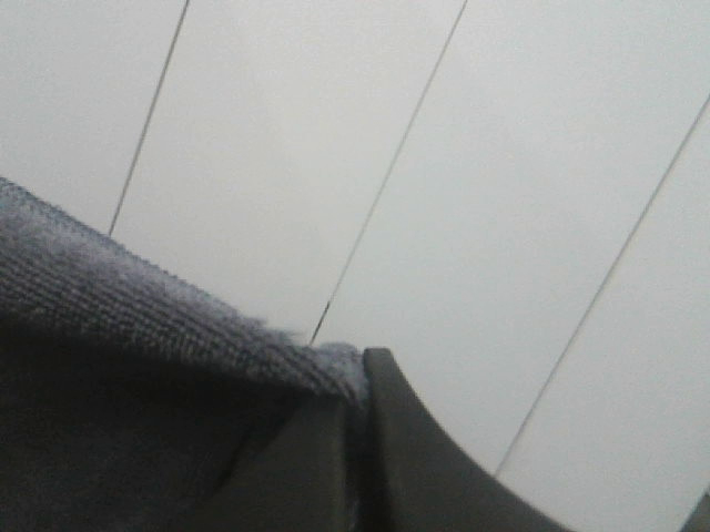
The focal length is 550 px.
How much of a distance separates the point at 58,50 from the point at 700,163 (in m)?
1.01

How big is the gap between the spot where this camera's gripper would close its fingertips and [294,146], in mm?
772

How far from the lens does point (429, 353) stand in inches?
37.88

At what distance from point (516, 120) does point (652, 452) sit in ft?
2.12

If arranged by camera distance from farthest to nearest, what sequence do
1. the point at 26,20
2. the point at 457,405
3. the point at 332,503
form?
the point at 457,405 > the point at 26,20 > the point at 332,503

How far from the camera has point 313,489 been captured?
6.8 centimetres

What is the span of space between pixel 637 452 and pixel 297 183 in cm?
77.0

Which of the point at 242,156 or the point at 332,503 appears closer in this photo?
the point at 332,503

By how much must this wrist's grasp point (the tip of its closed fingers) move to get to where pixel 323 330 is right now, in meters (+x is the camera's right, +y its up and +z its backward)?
(-0.055, -0.113, -0.832)

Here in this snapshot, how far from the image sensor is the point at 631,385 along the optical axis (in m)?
0.98

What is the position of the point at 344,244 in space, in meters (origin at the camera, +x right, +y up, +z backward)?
(-0.018, 0.004, -0.904)

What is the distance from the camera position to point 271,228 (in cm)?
89.4

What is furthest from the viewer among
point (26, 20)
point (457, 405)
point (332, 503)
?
point (457, 405)

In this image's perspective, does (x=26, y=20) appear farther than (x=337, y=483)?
Yes

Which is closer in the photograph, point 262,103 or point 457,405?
point 262,103

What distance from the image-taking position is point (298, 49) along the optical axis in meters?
0.83

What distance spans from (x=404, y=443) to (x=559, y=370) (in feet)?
3.23

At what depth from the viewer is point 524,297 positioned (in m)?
0.95

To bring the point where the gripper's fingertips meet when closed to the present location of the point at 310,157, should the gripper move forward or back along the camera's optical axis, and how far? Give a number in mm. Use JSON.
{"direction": "forward", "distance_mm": 748}

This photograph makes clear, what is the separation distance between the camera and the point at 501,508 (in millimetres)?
64

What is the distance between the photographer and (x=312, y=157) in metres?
0.87

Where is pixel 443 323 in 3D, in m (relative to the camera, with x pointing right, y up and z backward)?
(0.150, -0.130, -0.949)

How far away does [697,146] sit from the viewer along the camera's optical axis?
2.925ft

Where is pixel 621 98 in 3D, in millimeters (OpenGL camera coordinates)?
(416, 233, -875)

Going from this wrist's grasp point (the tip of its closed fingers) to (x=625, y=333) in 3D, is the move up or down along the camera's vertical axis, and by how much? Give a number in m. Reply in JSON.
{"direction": "down", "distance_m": 0.117}

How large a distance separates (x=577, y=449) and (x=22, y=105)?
1.08 m

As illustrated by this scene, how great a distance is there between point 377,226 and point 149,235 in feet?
1.21
